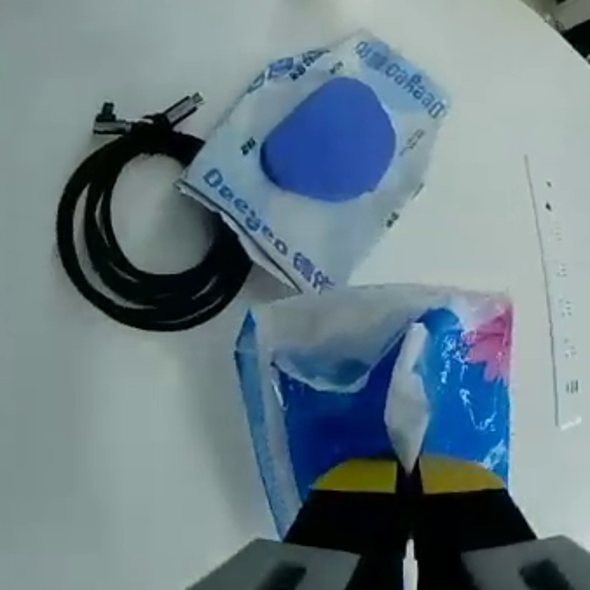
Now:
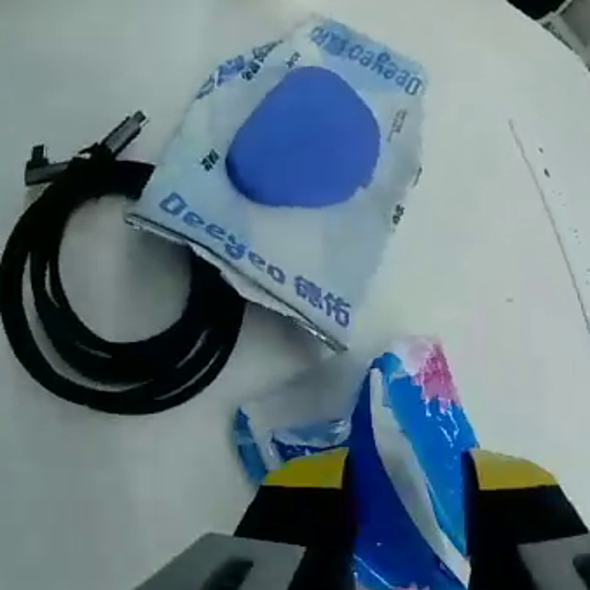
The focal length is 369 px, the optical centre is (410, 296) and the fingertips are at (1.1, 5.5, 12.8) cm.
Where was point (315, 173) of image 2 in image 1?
[330, 172]
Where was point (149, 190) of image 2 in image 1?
[197, 162]
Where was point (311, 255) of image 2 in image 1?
[313, 238]
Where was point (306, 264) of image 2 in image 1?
[306, 245]
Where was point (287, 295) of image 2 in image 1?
[285, 266]
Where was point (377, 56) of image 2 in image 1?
[411, 77]
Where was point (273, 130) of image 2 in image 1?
[305, 129]
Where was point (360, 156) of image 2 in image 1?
[372, 164]
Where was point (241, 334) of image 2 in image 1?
[244, 286]
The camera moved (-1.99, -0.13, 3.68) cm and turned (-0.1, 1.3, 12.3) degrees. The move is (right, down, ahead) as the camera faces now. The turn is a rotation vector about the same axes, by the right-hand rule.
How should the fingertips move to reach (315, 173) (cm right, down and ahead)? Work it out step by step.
Match in image 1: (330, 172)
Lens distortion: small
Corrected for the turn = (330, 172) rotated by (0.1, -1.3, -12.3) degrees = (296, 191)
Disparity in x = 296 - 315 = -19 px
Pixels from centre = 296 - 410 = -114 px
Depth = (focal length · move right - pixels from centre · move ahead) / disparity = (369 · (-1.99) - (-114) · 3.68) / (-19) = (-734.31 - (-419.52)) / (-19) = -314.79 / (-19) = 16.6 cm
Right of the camera ≈ -4.6 cm
Down from the camera ≈ -5.9 cm
Offset = (right, down, depth) - fingertips = (-4.6, -5.9, 16.6) - (1.1, 5.5, 12.8) = (-5.7, -11.4, 3.8) cm
Is that point where the fingertips would close? no
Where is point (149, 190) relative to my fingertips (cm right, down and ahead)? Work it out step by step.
Match in image 1: (197, 162)
Lens distortion: too large to triangulate
Depth ≈ 10.9 cm
Right of the camera ≈ -9.8 cm
Down from the camera ≈ -4.0 cm
Offset = (right, down, depth) - fingertips = (-9.8, -4.0, 10.9) - (1.1, 5.5, 12.8) = (-10.9, -9.5, -1.9) cm
Is that point where the fingertips would close? no
